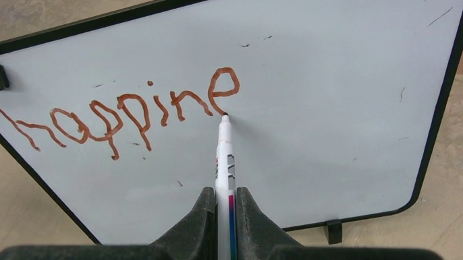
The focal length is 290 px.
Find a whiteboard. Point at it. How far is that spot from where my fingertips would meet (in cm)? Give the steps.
Where the fingertips would meet: at (227, 193), depth ~ 15.0 cm
Whiteboard: at (337, 61), depth ~ 16.9 cm
Ahead = object depth - fingertip depth = 16.9 - 15.0 = 1.9 cm
Right of the fingertips ~ 6.3 cm
Down from the fingertips ~ -7.5 cm
Total distance = sqrt(ahead**2 + right**2 + down**2) = sqrt(1.9**2 + 6.3**2 + (-7.5)**2) = 10.0 cm
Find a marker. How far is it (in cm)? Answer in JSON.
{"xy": [227, 221], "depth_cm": 10.0}
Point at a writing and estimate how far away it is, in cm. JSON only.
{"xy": [61, 114], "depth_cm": 19.0}
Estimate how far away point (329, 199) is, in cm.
24.9
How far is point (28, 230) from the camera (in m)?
0.342
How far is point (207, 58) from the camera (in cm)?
16.7
